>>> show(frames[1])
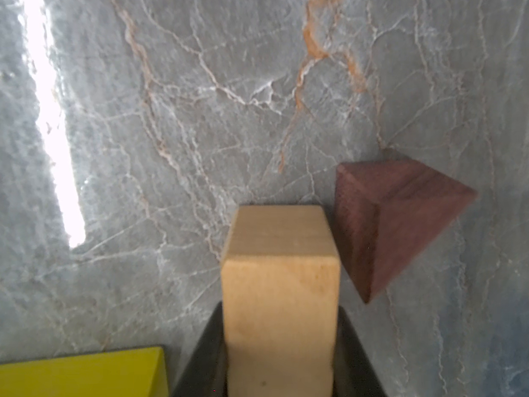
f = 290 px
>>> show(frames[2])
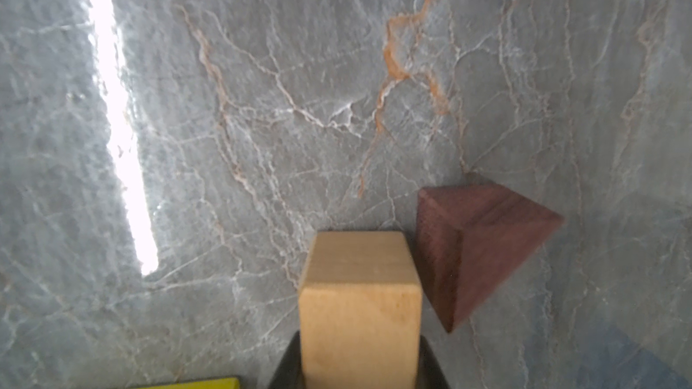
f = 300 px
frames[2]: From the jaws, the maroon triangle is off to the right as seen in the photo.
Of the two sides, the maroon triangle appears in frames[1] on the right.
